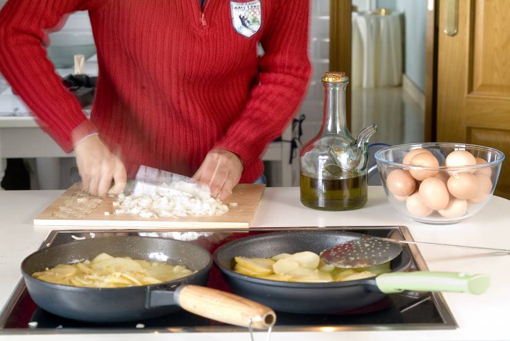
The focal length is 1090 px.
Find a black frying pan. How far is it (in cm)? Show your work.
Location: (330, 290)
Endpoints: (215, 262), (485, 288)
Size in pixels = sqrt((485 - 215)**2 + (288 - 262)**2) = 271 px
True size ~ 36.8 cm
Depth = focal length * true size / size in pixels = 1090 * 36.8 / 271 = 148.0 cm
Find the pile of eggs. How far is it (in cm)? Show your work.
Location: (439, 184)
Endpoints: (386, 185), (491, 183)
Size in pixels = sqrt((491 - 386)**2 + (185 - 183)**2) = 105 px
True size ~ 17.7 cm
Depth = focal length * true size / size in pixels = 1090 * 17.7 / 105 = 183.7 cm
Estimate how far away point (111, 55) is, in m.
2.166
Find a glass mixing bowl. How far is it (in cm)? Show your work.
Location: (432, 191)
Endpoints: (381, 181), (497, 181)
Size in pixels = 497 - 381 = 116 px
True size ~ 19.6 cm
Depth = focal length * true size / size in pixels = 1090 * 19.6 / 116 = 184.2 cm
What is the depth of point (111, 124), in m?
2.257
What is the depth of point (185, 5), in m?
2.087
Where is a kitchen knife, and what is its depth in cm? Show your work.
Location: (161, 183)
Endpoints: (129, 181), (208, 186)
Size in pixels = sqrt((208 - 129)**2 + (186 - 181)**2) = 79 px
True size ~ 14.8 cm
Depth = focal length * true size / size in pixels = 1090 * 14.8 / 79 = 204.2 cm
